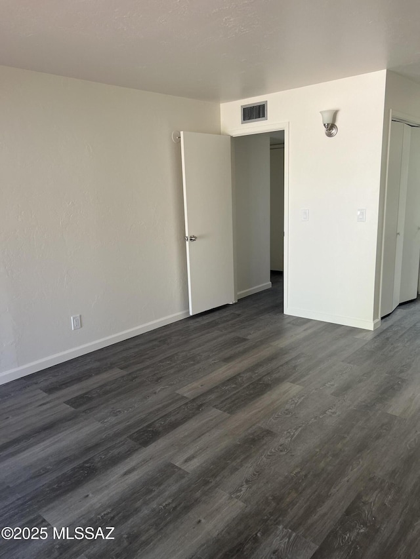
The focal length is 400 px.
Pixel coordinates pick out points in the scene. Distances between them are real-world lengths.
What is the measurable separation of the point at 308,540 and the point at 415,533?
17.6 inches

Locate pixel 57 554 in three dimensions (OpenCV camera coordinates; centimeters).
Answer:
(-62, 112, 163)

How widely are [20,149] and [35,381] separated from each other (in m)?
1.82

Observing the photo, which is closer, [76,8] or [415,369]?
[76,8]

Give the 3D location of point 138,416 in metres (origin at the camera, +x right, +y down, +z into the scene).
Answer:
(-0.47, 0.90, 2.63)

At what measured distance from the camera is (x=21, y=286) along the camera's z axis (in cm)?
319

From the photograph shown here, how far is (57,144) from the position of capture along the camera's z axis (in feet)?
10.8

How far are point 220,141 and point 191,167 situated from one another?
0.53m

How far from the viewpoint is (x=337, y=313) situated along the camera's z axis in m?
4.20

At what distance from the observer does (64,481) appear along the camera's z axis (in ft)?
6.73

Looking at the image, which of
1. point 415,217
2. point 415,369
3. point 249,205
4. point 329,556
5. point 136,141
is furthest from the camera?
point 249,205

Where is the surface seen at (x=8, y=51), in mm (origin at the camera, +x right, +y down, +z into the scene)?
(-1324, -1503, 2635)

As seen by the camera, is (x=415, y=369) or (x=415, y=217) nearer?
(x=415, y=369)

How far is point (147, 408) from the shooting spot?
2719mm

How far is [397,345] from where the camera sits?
3.59 m

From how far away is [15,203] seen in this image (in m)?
3.09

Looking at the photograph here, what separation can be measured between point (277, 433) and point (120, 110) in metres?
3.08

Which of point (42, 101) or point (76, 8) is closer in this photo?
point (76, 8)

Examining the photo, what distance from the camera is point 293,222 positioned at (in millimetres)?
4363

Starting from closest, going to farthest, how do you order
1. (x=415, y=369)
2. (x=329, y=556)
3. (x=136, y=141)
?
(x=329, y=556) → (x=415, y=369) → (x=136, y=141)

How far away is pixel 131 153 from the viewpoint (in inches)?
152

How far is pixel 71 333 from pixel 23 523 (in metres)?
1.92

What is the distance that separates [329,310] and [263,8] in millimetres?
2933
